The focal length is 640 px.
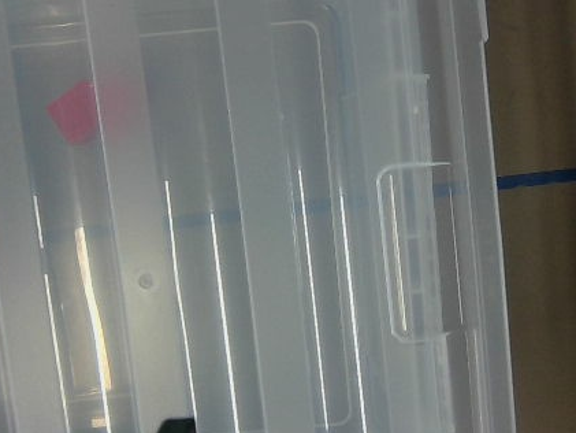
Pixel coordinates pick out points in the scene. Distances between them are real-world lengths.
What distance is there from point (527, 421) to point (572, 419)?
3.6 cm

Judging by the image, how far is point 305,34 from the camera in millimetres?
394

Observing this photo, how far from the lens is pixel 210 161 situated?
1.339 feet

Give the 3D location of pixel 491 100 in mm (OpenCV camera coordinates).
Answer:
(154, -88, 470)

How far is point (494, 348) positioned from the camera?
0.312 metres

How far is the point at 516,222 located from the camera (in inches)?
18.84

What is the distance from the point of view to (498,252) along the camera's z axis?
307mm

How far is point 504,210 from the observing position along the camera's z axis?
47.8 cm

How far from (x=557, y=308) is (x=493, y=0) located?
0.241 metres

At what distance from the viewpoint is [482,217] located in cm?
30.4

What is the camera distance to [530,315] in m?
0.486

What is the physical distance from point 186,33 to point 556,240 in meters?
0.311

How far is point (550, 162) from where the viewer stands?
0.472 meters

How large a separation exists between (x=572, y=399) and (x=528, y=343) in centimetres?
5.8

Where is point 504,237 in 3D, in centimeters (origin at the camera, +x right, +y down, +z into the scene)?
(16.7, 1.7, 48.1)

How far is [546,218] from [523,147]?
2.29 inches

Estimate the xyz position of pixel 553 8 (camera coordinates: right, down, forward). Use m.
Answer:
(0.198, -0.155, 0.459)
